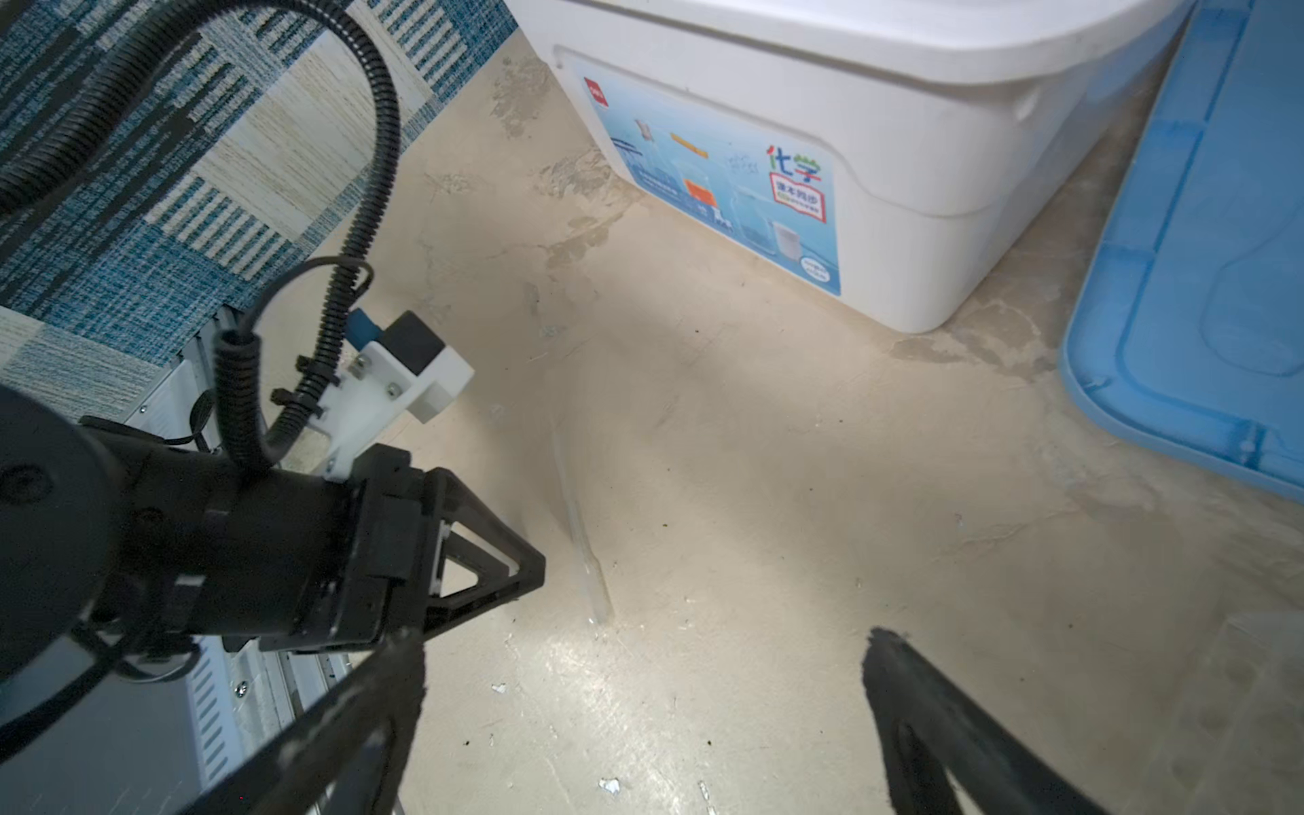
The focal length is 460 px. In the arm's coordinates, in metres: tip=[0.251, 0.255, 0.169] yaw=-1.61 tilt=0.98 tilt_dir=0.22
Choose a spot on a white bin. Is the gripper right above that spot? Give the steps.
White bin: pixel (866, 137)
Spot straight below the gripper: (753, 652)
Error right in the picture: about 0.074 m
Error up in the picture: about 0.141 m
Picture right, in the arm's axes = (cos(yaw), sin(yaw)) = (cos(-1.61), sin(-1.61)) = (-0.039, -0.999)
Picture up, in the arm's axes = (-sin(yaw), cos(yaw)) = (0.999, -0.039)
Move = error right * picture right + error up * picture up = 0.074 * (-0.039, -0.999) + 0.141 * (0.999, -0.039) = (0.138, -0.079) m
New position = tip + move = (0.251, 0.255) + (0.138, -0.079) = (0.389, 0.176) m
Length of the move = sqrt(0.138^2 + (-0.079)^2) = 0.159 m
Lined up (within 0.02 m)? 0.159 >= 0.02, so no
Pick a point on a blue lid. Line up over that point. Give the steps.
Blue lid: pixel (1184, 343)
Spot straight below the gripper: (753, 652)
Error right in the picture: about 0.203 m
Error up in the picture: about 0.112 m
Picture right, in the arm's axes = (cos(yaw), sin(yaw)) = (cos(-1.61), sin(-1.61)) = (-0.039, -0.999)
Picture up, in the arm's axes = (-sin(yaw), cos(yaw)) = (0.999, -0.039)
Move = error right * picture right + error up * picture up = 0.203 * (-0.039, -0.999) + 0.112 * (0.999, -0.039) = (0.104, -0.207) m
New position = tip + move = (0.251, 0.255) + (0.104, -0.207) = (0.355, 0.048) m
Length of the move = sqrt(0.104^2 + (-0.207)^2) = 0.232 m
Lined up before the move (within 0.02 m)? 0.232 >= 0.02, so no
